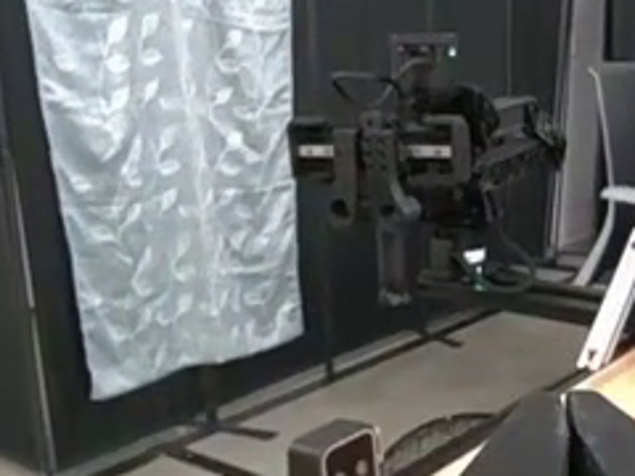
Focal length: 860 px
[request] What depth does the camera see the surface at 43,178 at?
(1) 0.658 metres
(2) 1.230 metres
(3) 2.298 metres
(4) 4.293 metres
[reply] 3
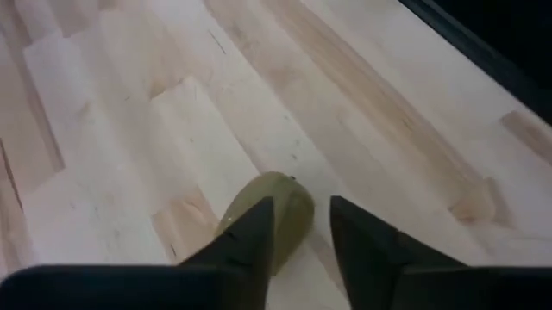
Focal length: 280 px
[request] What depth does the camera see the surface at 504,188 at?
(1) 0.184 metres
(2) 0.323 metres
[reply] 1
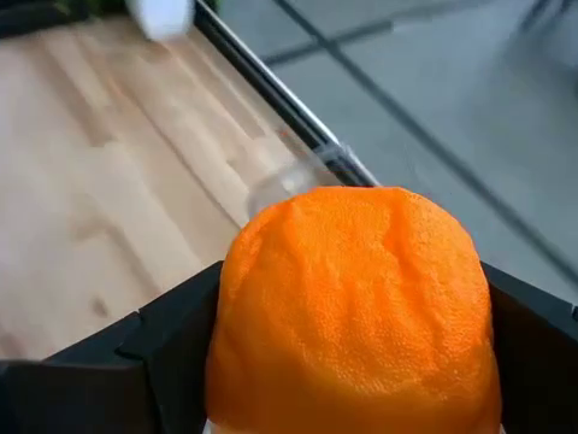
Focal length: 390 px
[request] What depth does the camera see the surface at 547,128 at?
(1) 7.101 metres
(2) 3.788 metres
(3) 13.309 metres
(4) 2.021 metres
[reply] 4
